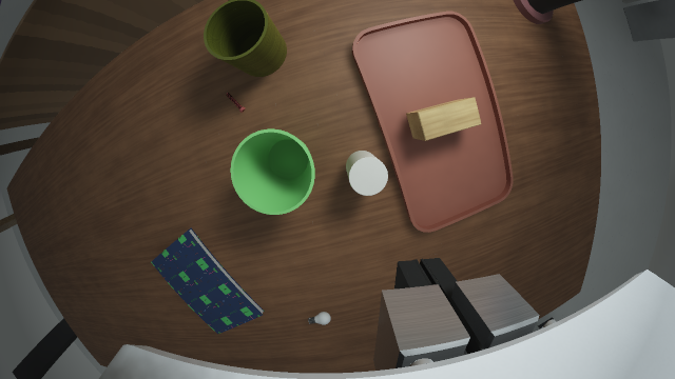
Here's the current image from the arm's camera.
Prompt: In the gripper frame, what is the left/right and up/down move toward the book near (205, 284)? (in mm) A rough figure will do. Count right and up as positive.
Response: -249, -192

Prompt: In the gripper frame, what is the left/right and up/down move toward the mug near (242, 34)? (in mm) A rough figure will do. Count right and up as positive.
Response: -144, 182

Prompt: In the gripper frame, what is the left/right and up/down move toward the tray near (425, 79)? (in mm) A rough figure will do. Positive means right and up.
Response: 92, 124

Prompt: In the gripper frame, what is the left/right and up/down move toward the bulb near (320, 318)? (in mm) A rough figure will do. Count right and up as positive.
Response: -53, -241

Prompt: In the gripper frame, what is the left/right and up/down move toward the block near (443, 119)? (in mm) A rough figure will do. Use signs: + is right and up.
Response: 96, 69

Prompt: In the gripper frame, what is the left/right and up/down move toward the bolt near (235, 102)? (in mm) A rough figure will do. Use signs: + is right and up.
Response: -157, 93

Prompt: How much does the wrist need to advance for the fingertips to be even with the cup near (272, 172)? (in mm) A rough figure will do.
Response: 242

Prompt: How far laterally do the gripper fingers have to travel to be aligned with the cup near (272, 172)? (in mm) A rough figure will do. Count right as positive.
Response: -109

